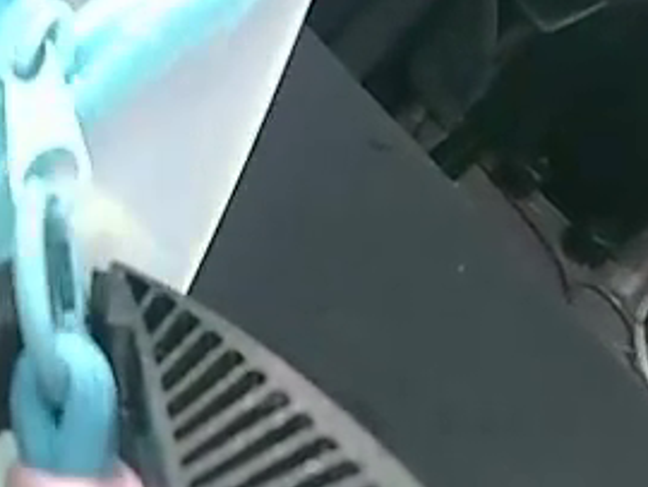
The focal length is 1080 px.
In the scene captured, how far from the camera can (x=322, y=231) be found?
0.394 metres

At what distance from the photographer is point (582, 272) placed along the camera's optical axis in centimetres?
158.4

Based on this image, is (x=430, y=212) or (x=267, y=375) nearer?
(x=267, y=375)

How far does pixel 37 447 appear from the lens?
0.387 feet

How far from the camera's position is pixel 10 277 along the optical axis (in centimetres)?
12.7

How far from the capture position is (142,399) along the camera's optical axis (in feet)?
0.359

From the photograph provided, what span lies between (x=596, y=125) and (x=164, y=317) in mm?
1435

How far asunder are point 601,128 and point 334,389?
1209 millimetres

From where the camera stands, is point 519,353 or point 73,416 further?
point 519,353

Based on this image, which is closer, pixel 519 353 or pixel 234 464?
pixel 234 464

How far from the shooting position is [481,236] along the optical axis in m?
0.440

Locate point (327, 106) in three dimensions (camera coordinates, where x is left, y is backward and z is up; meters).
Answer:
(-0.002, -0.429, 0.054)

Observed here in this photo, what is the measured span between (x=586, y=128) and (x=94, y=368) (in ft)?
4.771

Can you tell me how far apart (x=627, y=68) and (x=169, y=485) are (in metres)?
1.431

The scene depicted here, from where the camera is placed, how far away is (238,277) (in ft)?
1.192

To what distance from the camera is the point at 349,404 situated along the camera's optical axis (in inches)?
14.33

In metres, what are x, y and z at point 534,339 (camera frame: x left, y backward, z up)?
(-0.077, -0.427, -0.035)

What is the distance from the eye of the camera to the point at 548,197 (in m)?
1.579

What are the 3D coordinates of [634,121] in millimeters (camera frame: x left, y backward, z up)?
(-398, -1464, 161)

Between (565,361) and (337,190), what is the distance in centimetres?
10.7

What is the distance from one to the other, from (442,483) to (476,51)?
51.1 centimetres
